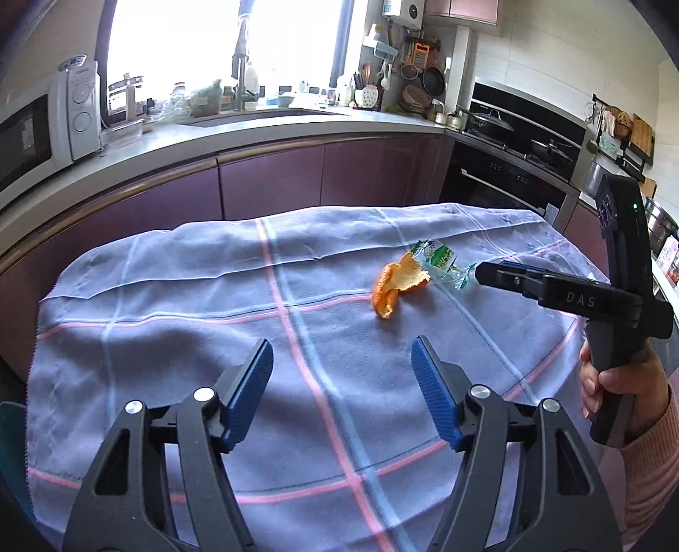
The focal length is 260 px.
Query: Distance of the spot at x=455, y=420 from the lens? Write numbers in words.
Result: seven centimetres
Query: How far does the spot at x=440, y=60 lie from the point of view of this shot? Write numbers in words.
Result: one hundred forty-four centimetres
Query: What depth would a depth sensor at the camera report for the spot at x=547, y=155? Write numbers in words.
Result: one hundred five centimetres
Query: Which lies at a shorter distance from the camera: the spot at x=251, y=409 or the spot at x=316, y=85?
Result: the spot at x=251, y=409
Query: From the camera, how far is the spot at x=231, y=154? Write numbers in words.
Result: fifty-one centimetres
